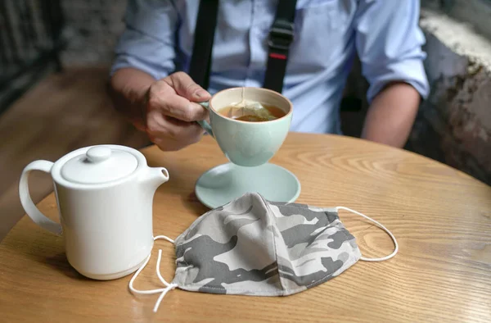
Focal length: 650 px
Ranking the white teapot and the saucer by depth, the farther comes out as the saucer.
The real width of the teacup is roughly 0.10 m.
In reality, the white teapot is 0.14 m wide.
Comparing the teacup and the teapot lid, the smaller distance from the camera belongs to the teapot lid.
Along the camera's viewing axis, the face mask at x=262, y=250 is 0.72 m out.
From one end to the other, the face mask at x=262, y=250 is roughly 0.29 m.
